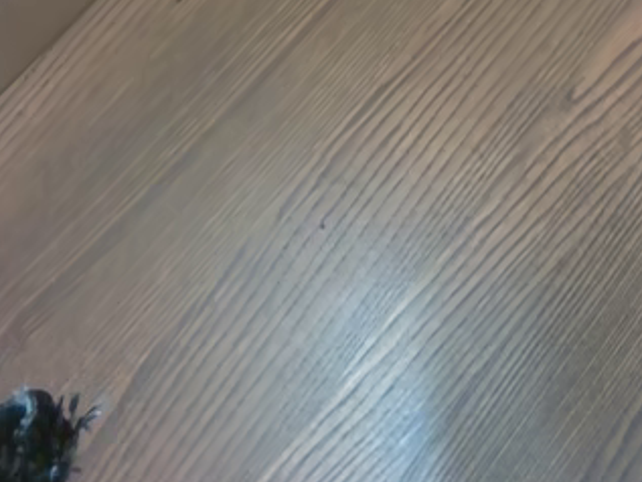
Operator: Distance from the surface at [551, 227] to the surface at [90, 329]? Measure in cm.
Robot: Straight line: 35.0 cm.
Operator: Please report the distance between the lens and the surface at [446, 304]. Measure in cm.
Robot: The depth is 46.7 cm.
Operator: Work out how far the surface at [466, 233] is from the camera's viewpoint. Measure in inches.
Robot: It's 18.7 in away.
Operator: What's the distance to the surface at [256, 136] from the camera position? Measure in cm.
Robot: Close to 52.4 cm.
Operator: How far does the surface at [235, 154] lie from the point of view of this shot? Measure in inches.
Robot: That's 20.7 in.
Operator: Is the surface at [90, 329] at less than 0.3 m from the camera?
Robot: No
